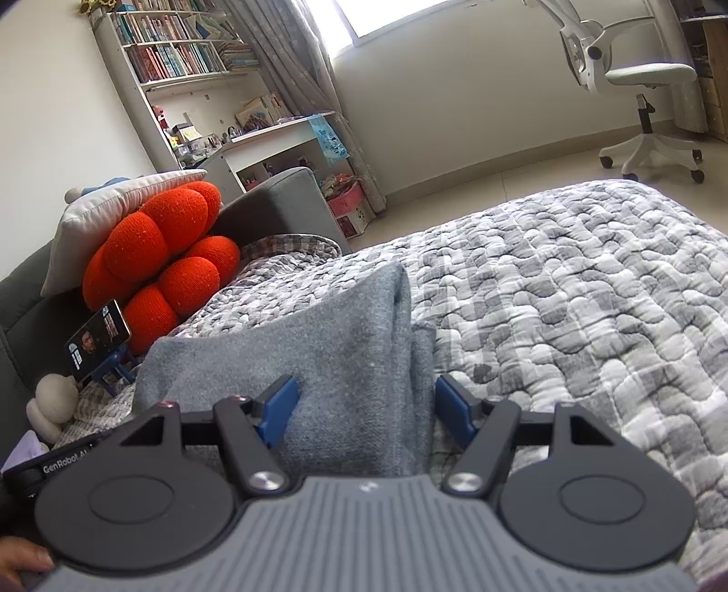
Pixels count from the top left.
What distance is the spot at pixel [497, 266] from the camera at? Approximately 22.1 cm.
Which object has the greater depth, the spot at pixel [82, 399] or the spot at pixel [271, 142]? The spot at pixel [271, 142].
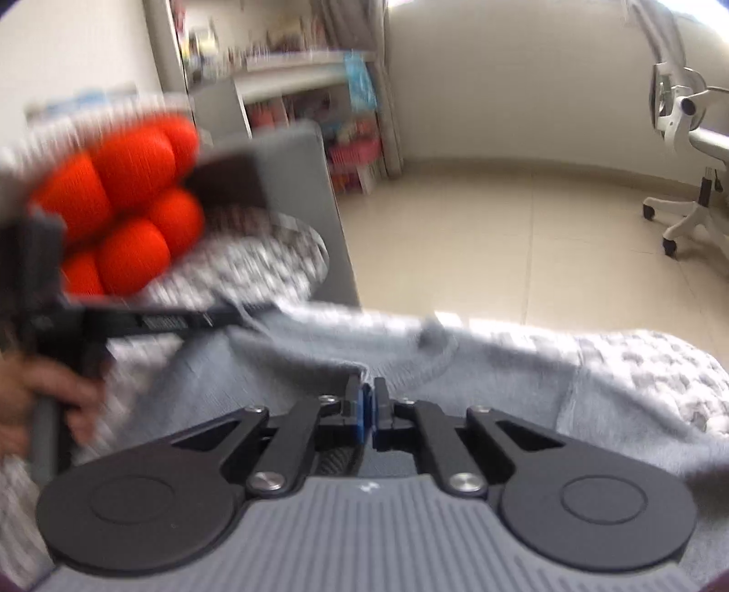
What distance is the spot at pixel [406, 516] from the camera at? Approximately 4.7 cm.
Which object has the greater depth, the spot at pixel [444, 160] or the spot at pixel [144, 134]? The spot at pixel [444, 160].
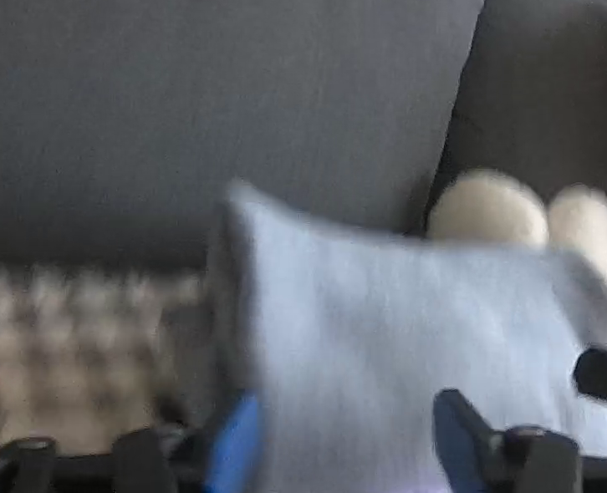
What distance is the spot at pixel [242, 348] from the camera at? Approximately 20.0 cm.
Which object has the greater depth, the spot at pixel [573, 80] or the spot at pixel [377, 373]? The spot at pixel [573, 80].
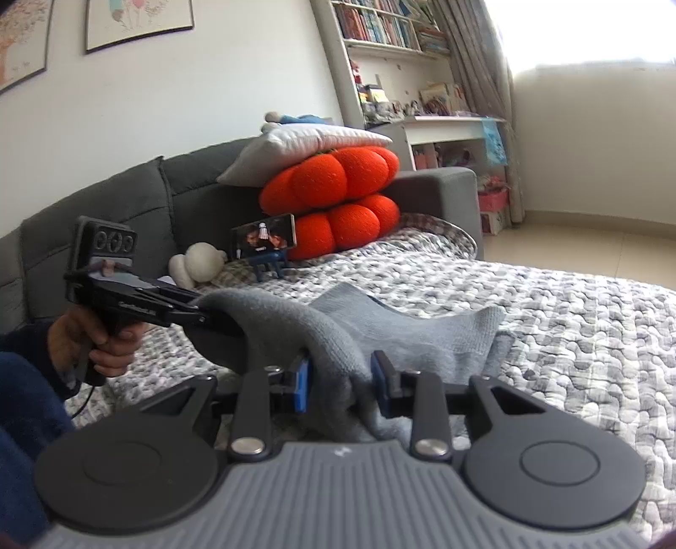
What distance is the spot at pixel [141, 152] from the camera at? Approximately 90.7 cm.
Which object has the greater depth, the spot at pixel [590, 279] or the spot at pixel [422, 44]? The spot at pixel [422, 44].
